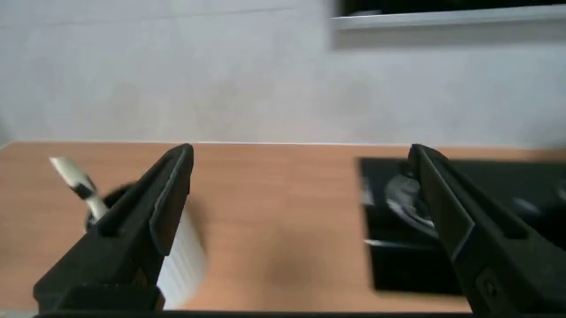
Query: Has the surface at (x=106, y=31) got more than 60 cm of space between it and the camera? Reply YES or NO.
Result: YES
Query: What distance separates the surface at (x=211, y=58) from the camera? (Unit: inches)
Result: It's 32.8 in away.
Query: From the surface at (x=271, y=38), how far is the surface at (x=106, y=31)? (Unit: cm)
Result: I get 48.9 cm.
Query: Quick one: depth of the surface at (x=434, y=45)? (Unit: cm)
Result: 73.1 cm from the camera.
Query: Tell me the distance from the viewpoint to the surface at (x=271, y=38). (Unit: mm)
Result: Around 777 mm.
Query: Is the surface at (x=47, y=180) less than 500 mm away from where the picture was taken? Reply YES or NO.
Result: NO
